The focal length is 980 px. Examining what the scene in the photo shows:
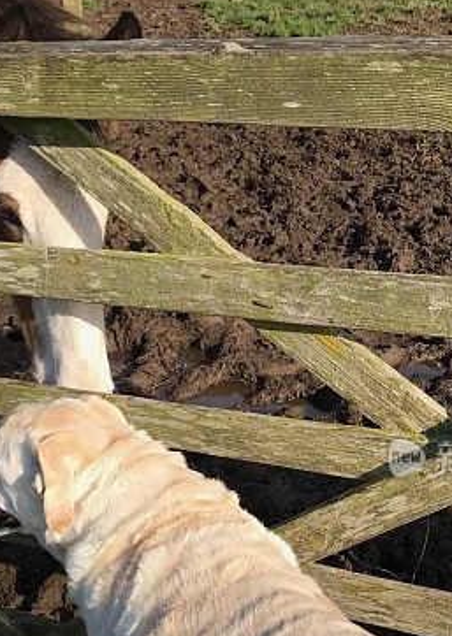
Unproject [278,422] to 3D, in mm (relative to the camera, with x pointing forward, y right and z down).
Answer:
(2693, 144, 288)

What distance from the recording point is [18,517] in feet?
8.86

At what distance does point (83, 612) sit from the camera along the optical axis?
2572mm

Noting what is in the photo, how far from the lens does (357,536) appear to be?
8.82 feet

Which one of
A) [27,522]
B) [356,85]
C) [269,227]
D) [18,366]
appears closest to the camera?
[356,85]

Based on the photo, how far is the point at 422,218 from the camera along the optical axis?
23.2 ft

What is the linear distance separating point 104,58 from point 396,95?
715 mm

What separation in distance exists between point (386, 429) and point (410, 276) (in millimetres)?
406

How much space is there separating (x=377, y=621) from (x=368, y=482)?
486 mm

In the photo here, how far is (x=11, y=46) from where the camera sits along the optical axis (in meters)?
2.67

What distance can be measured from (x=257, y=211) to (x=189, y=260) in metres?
5.01

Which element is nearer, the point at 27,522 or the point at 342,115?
the point at 342,115

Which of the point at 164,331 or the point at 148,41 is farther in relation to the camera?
the point at 164,331

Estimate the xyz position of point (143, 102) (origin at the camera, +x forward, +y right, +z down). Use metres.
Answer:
(2.44, -0.20, -0.51)

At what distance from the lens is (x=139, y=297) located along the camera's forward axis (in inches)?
103

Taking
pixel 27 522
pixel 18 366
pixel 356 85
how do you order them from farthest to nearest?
pixel 18 366
pixel 27 522
pixel 356 85

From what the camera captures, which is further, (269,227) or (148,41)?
(269,227)

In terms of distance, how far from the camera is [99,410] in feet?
8.94

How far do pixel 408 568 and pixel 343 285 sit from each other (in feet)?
6.16

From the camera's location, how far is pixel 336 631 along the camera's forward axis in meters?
2.03

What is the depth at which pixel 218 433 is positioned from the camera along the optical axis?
2.76 m

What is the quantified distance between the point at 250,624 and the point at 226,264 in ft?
2.94

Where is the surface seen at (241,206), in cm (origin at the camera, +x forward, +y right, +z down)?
(762, 11, -82)
